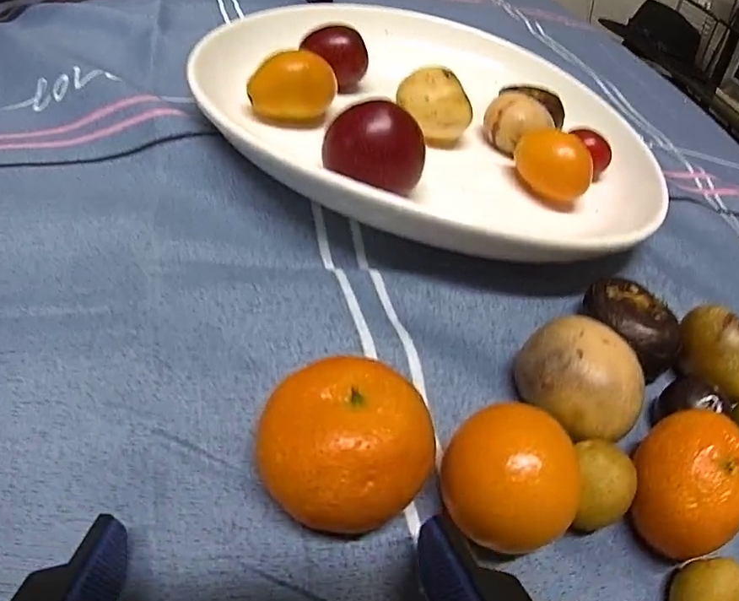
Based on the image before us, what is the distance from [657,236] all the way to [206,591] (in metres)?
0.28

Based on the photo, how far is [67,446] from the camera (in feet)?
0.40

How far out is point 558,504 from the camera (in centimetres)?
11.5

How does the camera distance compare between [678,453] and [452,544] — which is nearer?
[452,544]

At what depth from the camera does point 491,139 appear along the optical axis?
26.9 cm

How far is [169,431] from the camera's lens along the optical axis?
0.437 feet

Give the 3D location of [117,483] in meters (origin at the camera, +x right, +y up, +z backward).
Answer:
(-0.066, -0.047, -0.119)

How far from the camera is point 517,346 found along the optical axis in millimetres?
186

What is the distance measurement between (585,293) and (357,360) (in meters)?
0.12

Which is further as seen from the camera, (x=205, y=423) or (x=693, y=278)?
(x=693, y=278)

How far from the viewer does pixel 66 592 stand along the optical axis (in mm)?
68

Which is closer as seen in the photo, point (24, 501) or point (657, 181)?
point (24, 501)

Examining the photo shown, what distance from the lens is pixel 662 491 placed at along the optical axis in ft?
0.41

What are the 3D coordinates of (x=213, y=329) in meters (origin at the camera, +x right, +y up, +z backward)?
(-0.049, -0.009, -0.159)

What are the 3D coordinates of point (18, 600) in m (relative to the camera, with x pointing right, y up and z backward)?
(-0.059, -0.051, -0.063)

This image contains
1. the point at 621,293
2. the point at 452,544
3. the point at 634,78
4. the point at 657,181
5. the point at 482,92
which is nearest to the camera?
the point at 452,544

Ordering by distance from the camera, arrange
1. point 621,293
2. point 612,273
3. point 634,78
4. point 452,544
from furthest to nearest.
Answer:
point 634,78 → point 612,273 → point 621,293 → point 452,544

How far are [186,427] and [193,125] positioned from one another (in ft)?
0.49

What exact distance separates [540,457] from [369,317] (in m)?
0.08

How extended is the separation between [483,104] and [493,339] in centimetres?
19.1

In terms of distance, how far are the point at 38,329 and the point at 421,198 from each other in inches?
6.36

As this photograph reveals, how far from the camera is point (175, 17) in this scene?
36.1 centimetres

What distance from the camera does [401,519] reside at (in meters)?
0.13
